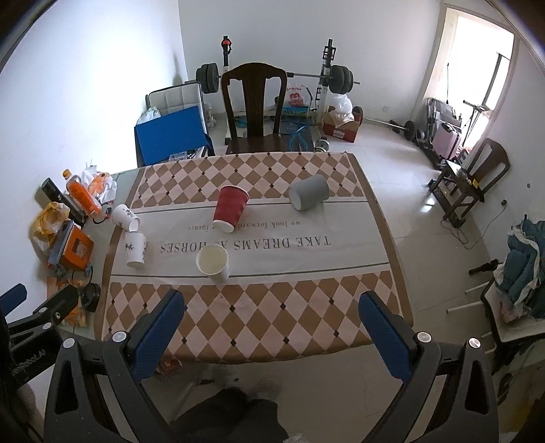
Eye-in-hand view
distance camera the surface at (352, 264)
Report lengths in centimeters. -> 53.6 centimeters
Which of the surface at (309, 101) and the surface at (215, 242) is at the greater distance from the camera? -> the surface at (309, 101)
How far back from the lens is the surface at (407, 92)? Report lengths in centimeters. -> 189.7 centimeters
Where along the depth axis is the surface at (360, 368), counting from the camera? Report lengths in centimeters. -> 92.3 centimeters
